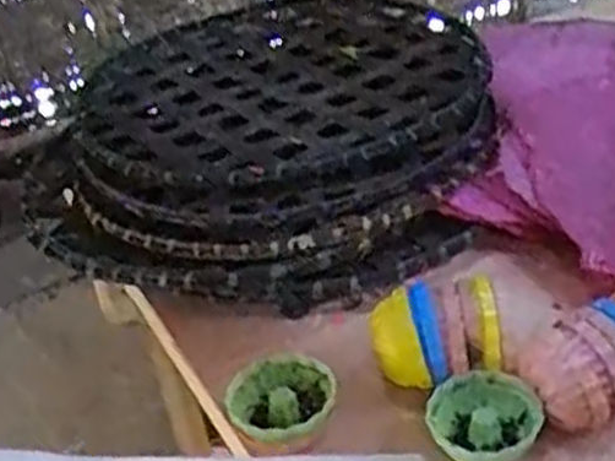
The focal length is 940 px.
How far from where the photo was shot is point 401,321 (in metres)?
0.535

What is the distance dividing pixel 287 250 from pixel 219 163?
105 mm

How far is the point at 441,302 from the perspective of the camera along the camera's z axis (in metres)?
0.534

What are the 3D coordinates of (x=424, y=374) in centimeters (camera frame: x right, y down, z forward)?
(6.7, 8.2, 53.4)

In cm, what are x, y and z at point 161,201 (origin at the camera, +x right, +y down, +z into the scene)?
(-10.4, -2.0, 67.8)

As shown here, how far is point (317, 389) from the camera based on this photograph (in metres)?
0.549

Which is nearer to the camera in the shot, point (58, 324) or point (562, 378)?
point (562, 378)

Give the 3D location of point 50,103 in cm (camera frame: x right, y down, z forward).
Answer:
(-27.1, -13.4, 101.4)

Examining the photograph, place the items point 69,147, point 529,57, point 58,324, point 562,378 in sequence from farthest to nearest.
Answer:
point 58,324, point 529,57, point 69,147, point 562,378

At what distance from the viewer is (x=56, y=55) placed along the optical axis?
0.995 meters

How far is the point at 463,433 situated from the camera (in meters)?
0.523

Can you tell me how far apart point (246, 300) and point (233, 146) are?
5.62 inches

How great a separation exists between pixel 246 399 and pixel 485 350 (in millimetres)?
140

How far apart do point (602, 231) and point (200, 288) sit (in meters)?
0.268

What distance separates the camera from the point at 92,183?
0.709m

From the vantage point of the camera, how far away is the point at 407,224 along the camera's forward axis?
25.28 inches

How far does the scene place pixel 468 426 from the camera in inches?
20.45

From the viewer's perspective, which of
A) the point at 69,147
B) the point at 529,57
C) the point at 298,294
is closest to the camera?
the point at 298,294

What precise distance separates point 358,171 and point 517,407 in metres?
0.220

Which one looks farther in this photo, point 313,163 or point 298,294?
point 313,163

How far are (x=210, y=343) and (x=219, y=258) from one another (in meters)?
0.060

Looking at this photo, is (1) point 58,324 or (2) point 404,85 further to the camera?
(1) point 58,324

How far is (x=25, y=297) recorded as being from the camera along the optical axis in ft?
3.338
